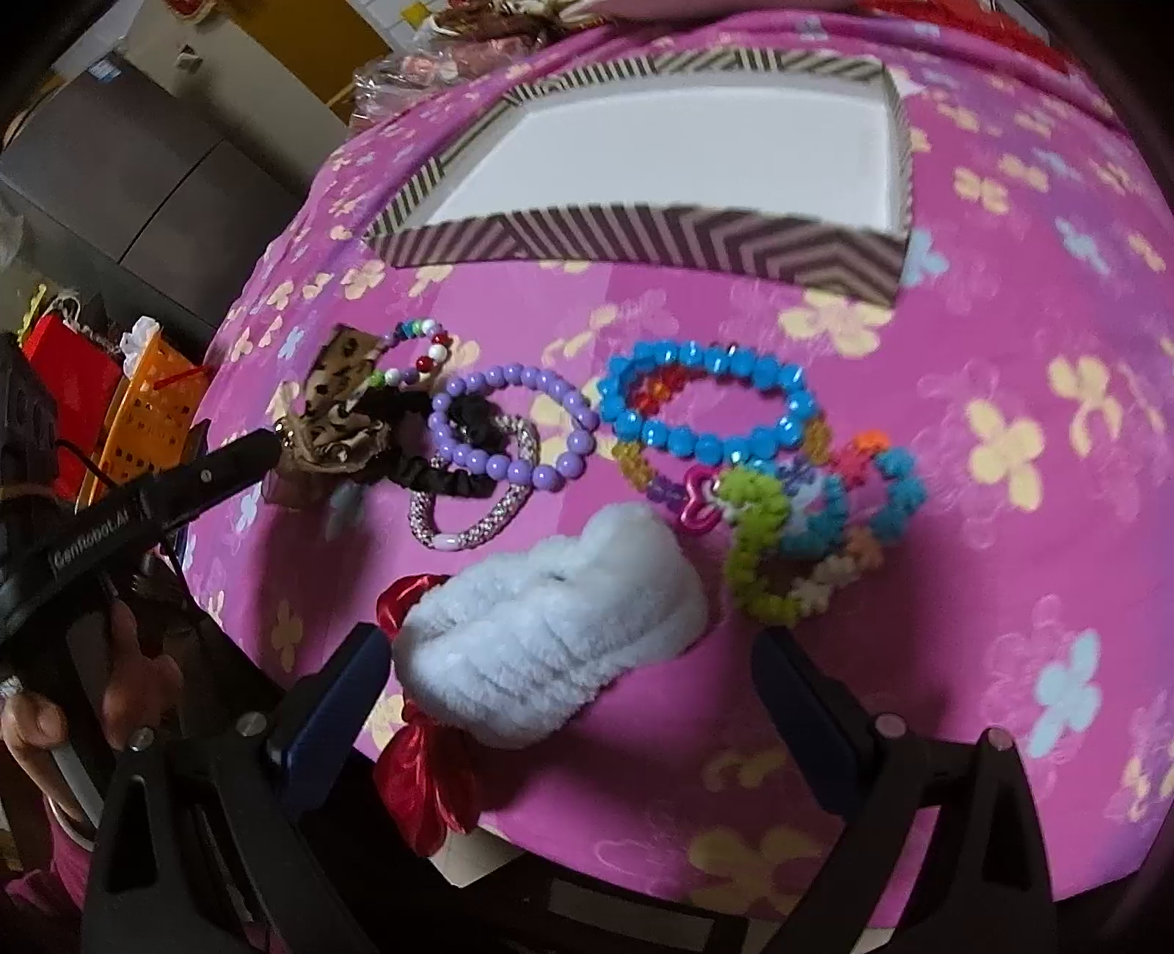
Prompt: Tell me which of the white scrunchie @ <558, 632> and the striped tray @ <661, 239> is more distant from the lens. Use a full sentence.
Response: Ranking the white scrunchie @ <558, 632> and the striped tray @ <661, 239> by depth, the farther comes out as the striped tray.

